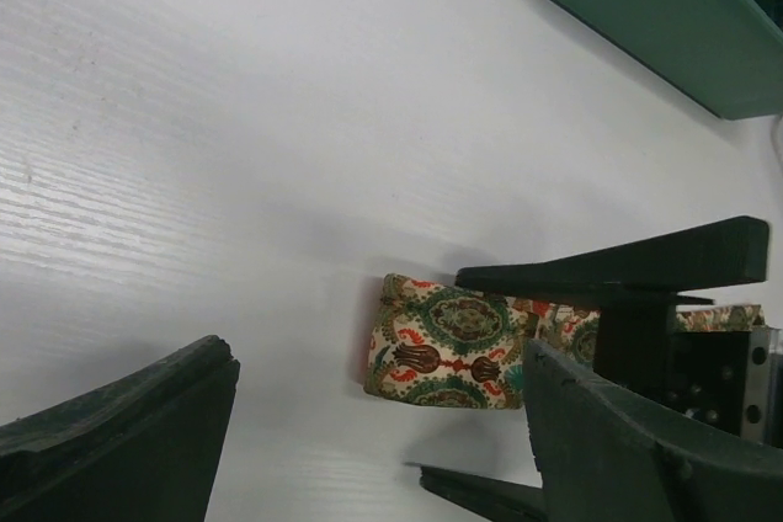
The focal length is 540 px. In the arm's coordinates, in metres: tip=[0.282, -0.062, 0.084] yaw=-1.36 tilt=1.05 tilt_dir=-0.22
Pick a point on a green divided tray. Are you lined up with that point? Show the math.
Green divided tray: at (698, 33)
Where the gripper would land, going straight down: (267, 331)
Gap right in the picture ≈ 0.248 m
Gap up in the picture ≈ 0.174 m
Picture right, in the arm's axes = (cos(yaw), sin(yaw)) = (cos(-1.36), sin(-1.36)) = (0.209, -0.978)
Picture up, in the arm's axes = (-sin(yaw), cos(yaw)) = (0.978, 0.209)
Move = gap right × picture right + gap up × picture up = 0.248 × (0.209, -0.978) + 0.174 × (0.978, 0.209) = (0.222, -0.206) m
New position = tip + move = (0.282, -0.062) + (0.222, -0.206) = (0.504, -0.268) m
Distance to move = √(0.222² + (-0.206)²) = 0.303 m
Lined up (within 0.02 m)? 0.303 ≥ 0.02, so no
